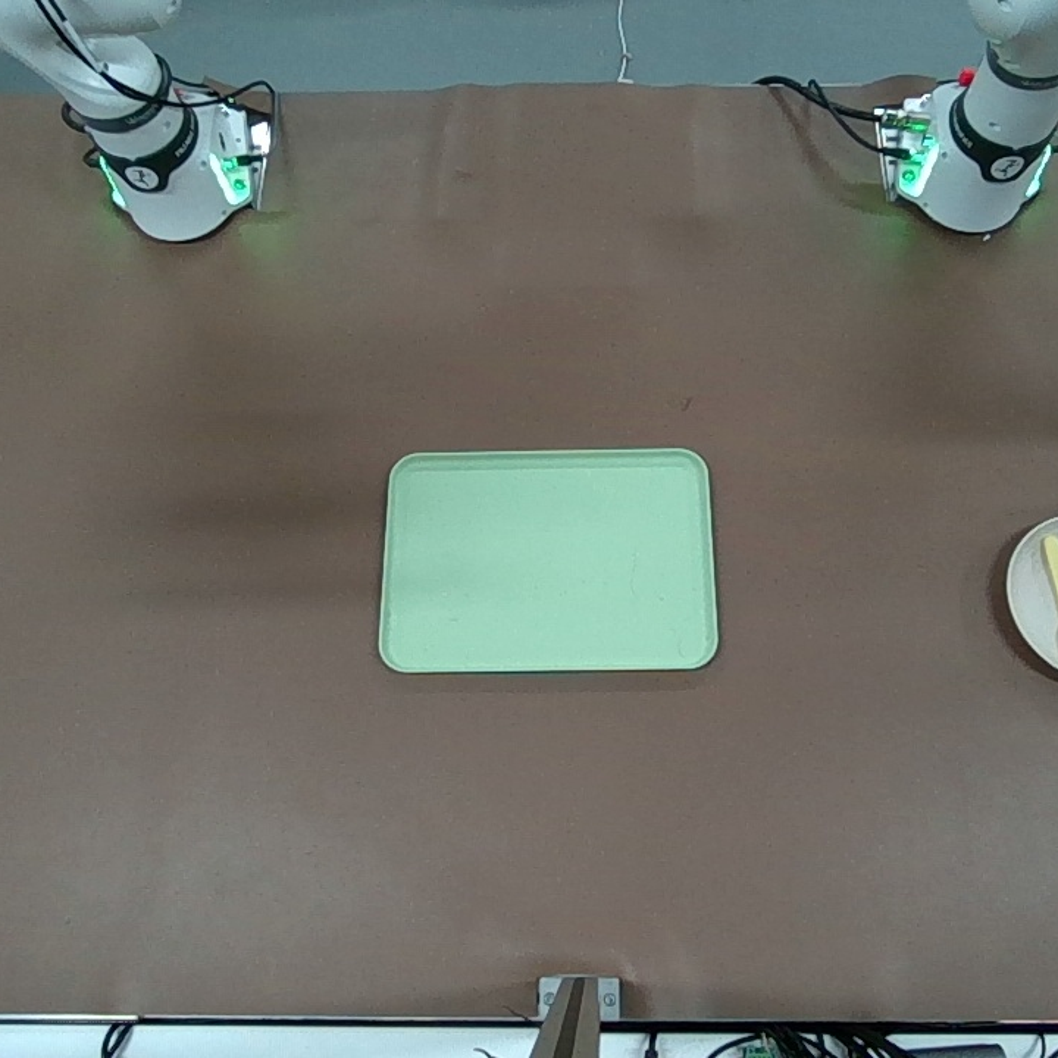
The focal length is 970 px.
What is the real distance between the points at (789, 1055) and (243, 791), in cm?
62.2
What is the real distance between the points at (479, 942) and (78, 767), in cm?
48.0
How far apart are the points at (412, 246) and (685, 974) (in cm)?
94.6
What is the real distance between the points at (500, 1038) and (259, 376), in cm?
81.8
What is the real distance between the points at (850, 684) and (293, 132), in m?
1.06
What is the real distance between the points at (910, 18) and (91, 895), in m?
2.64
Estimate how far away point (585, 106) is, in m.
1.36
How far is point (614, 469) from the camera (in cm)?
117.2
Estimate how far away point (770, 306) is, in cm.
125.8
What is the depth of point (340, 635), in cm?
111.1
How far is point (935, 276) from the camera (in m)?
1.26
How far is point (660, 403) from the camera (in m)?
1.21
